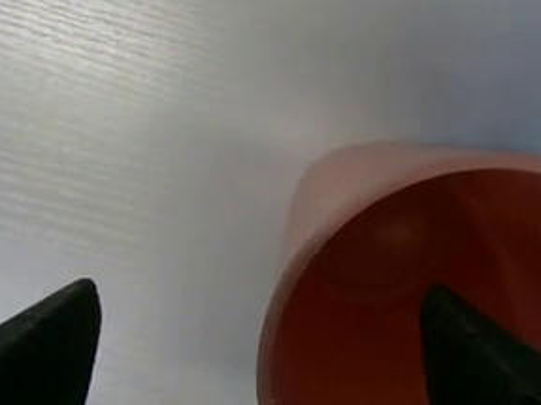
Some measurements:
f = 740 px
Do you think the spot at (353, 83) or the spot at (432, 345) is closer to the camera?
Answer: The spot at (432, 345)
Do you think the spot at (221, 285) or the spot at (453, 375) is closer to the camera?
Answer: The spot at (453, 375)
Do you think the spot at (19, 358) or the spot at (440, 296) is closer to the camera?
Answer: The spot at (19, 358)
